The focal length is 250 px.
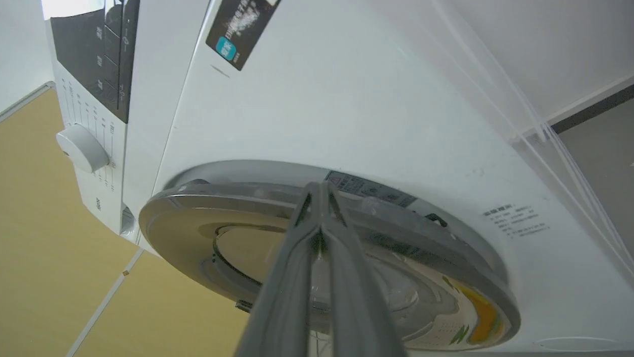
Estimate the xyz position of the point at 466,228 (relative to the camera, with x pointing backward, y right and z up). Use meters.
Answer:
(-0.201, 0.122, -0.040)

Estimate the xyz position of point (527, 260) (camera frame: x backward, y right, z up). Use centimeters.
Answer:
(-21.9, 19.1, -7.4)

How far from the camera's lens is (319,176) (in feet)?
0.650

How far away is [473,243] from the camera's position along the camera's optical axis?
7.97 inches

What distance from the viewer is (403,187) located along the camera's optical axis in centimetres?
19.0

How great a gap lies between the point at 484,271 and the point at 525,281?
0.360 ft

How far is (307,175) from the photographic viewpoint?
0.662 feet

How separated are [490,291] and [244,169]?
0.226 metres

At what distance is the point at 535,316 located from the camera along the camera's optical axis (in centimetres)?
29.8

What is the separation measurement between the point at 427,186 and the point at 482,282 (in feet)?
0.277

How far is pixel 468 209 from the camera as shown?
19.0cm

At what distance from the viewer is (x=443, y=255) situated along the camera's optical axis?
0.565 feet

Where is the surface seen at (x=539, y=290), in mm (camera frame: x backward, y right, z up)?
(-253, 234, -118)

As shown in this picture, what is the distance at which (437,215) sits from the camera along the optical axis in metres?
0.197

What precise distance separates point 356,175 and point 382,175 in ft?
0.065

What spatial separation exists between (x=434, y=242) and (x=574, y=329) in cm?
33.5

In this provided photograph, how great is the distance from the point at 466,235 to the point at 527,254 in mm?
67

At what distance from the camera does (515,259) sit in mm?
223
